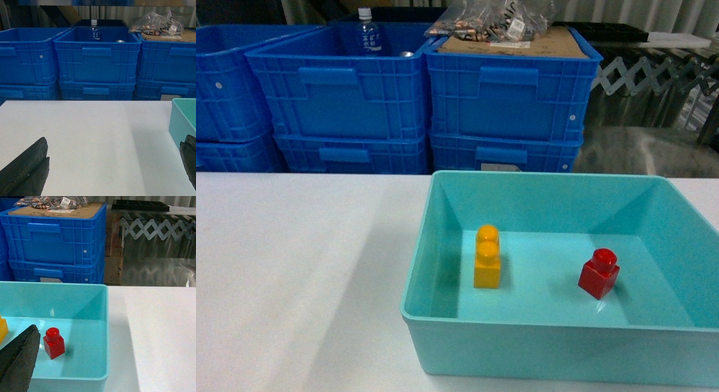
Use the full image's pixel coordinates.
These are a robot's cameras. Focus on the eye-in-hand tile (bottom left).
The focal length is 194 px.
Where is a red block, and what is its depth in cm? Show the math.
Position in the image: (53, 343)
Endpoints: (44, 347), (62, 338)
Span in pixels = √((62 - 44)² + (347 - 338)²) = 20 px
Physical span ≈ 3.9 cm
Depth = focal length · physical span / span in pixels = 194 · 3.9 / 20 = 37.8 cm
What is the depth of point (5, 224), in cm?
62.7
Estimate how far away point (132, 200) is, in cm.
181.5
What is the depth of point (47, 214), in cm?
71.5
